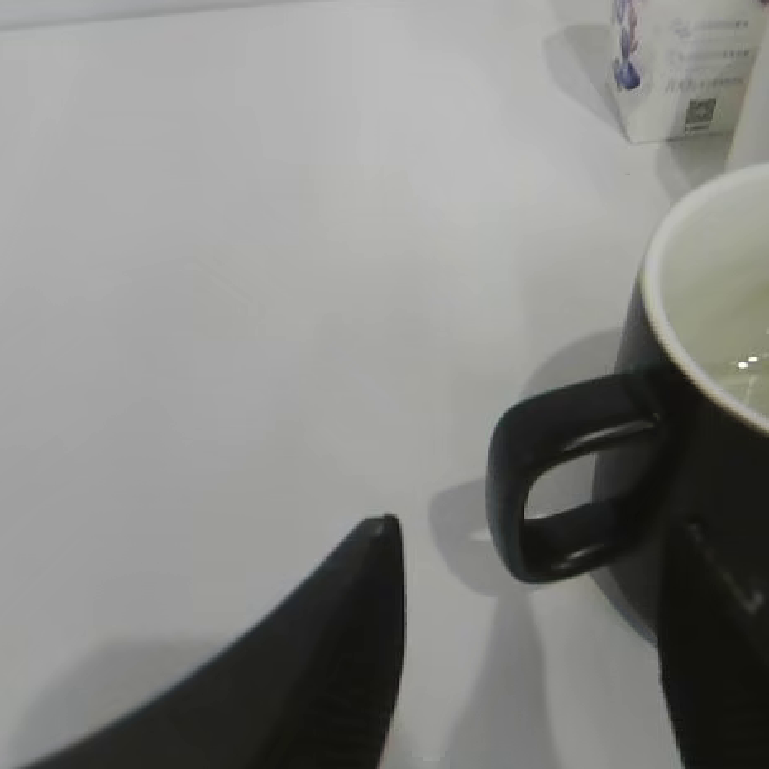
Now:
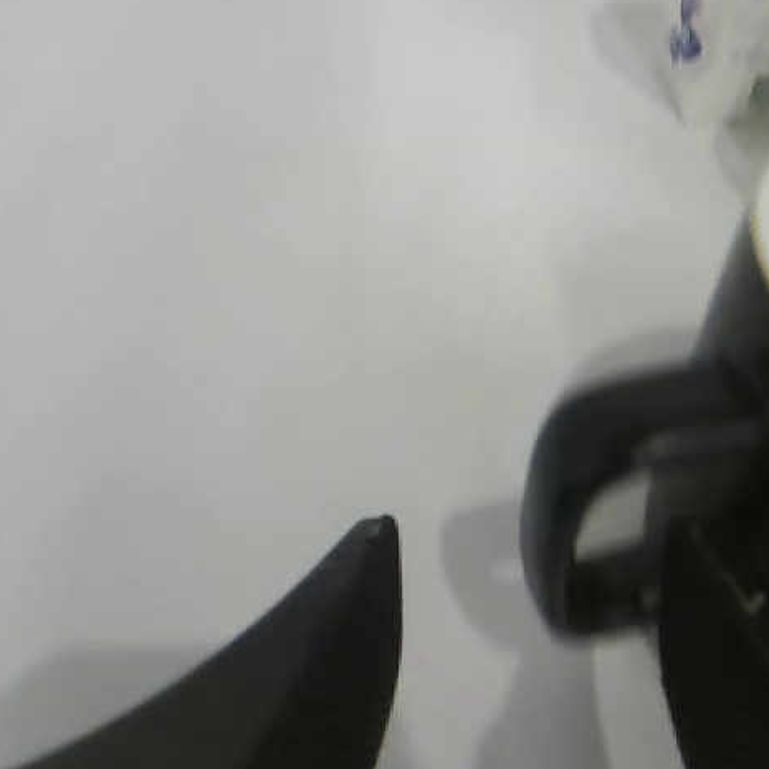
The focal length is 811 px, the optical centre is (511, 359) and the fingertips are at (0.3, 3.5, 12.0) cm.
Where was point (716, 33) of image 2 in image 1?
[652, 68]
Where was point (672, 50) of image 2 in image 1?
[616, 79]
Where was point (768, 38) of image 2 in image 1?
[696, 71]
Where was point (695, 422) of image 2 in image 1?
[605, 421]
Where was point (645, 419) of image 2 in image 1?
[569, 419]
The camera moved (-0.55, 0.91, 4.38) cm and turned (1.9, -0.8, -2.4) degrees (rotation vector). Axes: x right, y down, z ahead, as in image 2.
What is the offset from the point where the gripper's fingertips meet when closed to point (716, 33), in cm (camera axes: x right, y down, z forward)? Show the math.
In image 1: (652, 68)
Lens distortion: small
Corrected for the turn = (652, 68) rotated by (-1.9, 0.8, 2.4) degrees = (673, 104)
Disparity in y = 104 − 33 = 71 px
Pixels from centre = 104 − 359 = -255 px
Depth = (focal length × move down − pixels from centre × move ahead) ÷ disparity = (811 × 0.91 − (-255) × 4.38) ÷ 71 = (738.01 − (-1116.9)) ÷ 71 = 1854.91 ÷ 71 = 26.1 cm
Right of the camera = (x − centre x) × depth ÷ focal length = (716 − 511) × 26.1 ÷ 811 = 6.6 cm
Down from the camera = (y − centre y) × depth ÷ focal length = (33 − 359) × 26.1 ÷ 811 = -10.5 cm
From the fingertips = (right, down, depth) − fingertips = (6.6, -10.5, 26.1) − (0.3, 3.5, 12.0) = (6.3, -14.0, 14.1) cm
Would closing now pinch that exact spot? no
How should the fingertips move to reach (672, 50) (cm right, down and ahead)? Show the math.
In image 1: (616, 79)
Lens distortion: small
Corrected for the turn = (616, 79) rotated by (-1.9, 0.8, 2.4) degrees = (637, 113)
Disparity in y = 113 − 50 = 63 px
Pixels from centre = 113 − 359 = -246 px
Depth = (focal length × move down − pixels from centre × move ahead) ÷ disparity = (811 × 0.91 − (-246) × 4.38) ÷ 63 = (738.01 − (-1077.48)) ÷ 63 = 1815.49 ÷ 63 = 28.8 cm
Right of the camera = (x − centre x) × depth ÷ focal length = (672 − 511) × 28.8 ÷ 811 = 5.7 cm
Down from the camera = (y − centre y) × depth ÷ focal length = (50 − 359) × 28.8 ÷ 811 = -11.0 cm
From the fingertips = (right, down, depth) − fingertips = (5.7, -11.0, 28.8) − (0.3, 3.5, 12.0) = (5.4, -14.5, 16.8) cm
Would closing now pinch that exact spot? no
